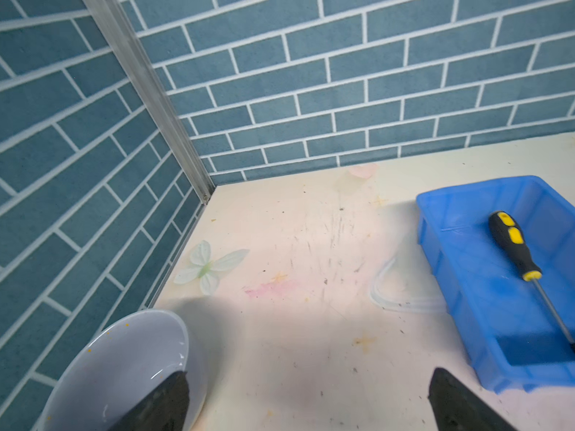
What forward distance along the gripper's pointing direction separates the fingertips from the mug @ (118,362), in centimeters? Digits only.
10.0
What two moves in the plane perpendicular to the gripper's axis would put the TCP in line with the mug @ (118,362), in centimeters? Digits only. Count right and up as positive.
[-19.7, -14.2]
